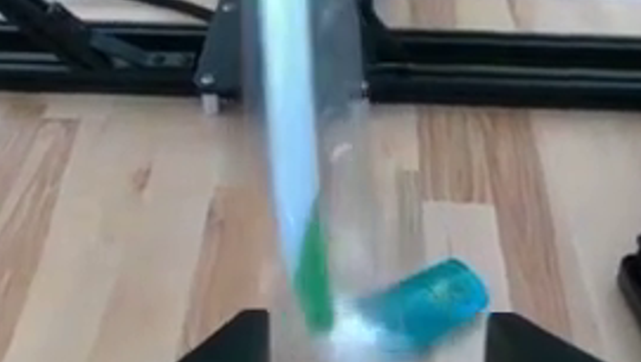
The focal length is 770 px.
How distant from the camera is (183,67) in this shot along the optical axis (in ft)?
1.820

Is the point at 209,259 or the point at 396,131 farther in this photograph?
the point at 396,131

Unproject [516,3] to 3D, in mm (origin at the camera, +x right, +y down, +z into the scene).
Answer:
(169, -153, 672)

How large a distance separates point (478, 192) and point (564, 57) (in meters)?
0.164

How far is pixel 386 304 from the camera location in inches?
15.48

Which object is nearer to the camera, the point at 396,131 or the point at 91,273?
the point at 91,273

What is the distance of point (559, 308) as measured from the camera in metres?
0.415

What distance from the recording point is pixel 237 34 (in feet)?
1.921

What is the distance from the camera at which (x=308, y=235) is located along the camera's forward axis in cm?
13.0

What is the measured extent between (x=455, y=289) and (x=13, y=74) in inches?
14.29

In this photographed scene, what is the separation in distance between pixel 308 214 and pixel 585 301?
13.07 inches

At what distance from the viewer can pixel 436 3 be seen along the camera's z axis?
67.0 cm

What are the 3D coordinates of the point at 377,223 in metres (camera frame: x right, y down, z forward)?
(0.034, 0.026, 0.466)

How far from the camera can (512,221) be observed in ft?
1.534

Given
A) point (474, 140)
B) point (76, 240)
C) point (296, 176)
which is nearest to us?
point (296, 176)

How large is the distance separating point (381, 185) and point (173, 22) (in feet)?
0.774

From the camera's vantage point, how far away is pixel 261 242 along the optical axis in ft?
1.481

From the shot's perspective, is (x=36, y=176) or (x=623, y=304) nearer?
(x=623, y=304)

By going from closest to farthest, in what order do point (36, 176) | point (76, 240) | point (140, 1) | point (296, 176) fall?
point (296, 176) < point (76, 240) < point (36, 176) < point (140, 1)

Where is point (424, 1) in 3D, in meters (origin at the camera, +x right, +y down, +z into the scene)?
(0.090, -0.156, 0.674)

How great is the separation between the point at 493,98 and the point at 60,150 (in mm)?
305

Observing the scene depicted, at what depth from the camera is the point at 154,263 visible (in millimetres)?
437

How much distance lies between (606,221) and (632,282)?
67 millimetres
